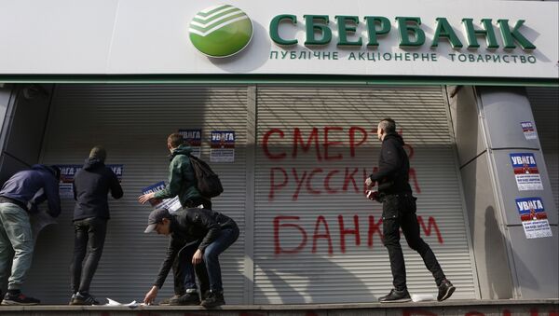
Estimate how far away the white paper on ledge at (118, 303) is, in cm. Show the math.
Endpoints: (106, 301), (139, 304)
Physical size ≈ 33.3 cm
Size in pixels = √((139 - 106)² + (304 - 301)²) = 33 px
Focal length ≈ 420 px
Distance = focal length × physical size / size in pixels = 420 × 33.3 / 33 = 423.8 cm
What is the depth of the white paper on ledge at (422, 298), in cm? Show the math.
Endpoints: (411, 298), (436, 298)
Physical size ≈ 27.3 cm
Size in pixels = 436 - 411 = 25 px
Distance = focal length × physical size / size in pixels = 420 × 27.3 / 25 = 458.6 cm
